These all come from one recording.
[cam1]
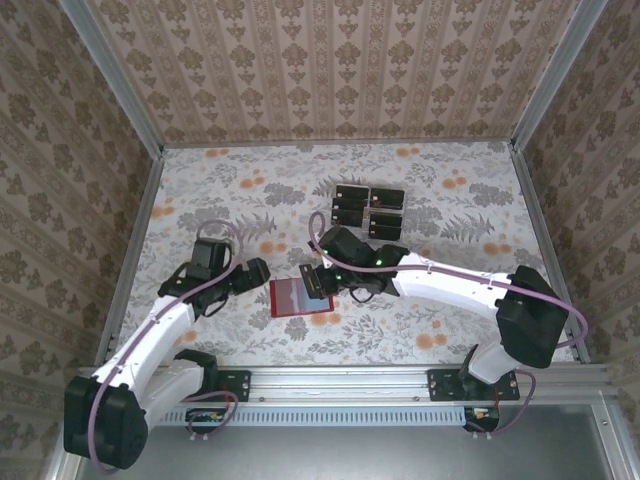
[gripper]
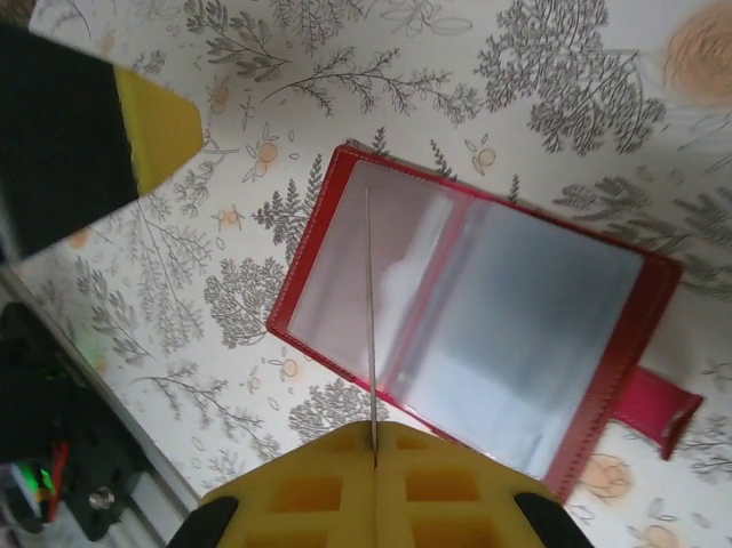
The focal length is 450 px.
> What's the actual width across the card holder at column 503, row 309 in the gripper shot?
roughly 10.1 cm
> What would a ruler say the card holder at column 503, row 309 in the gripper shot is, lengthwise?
15.7 cm end to end.
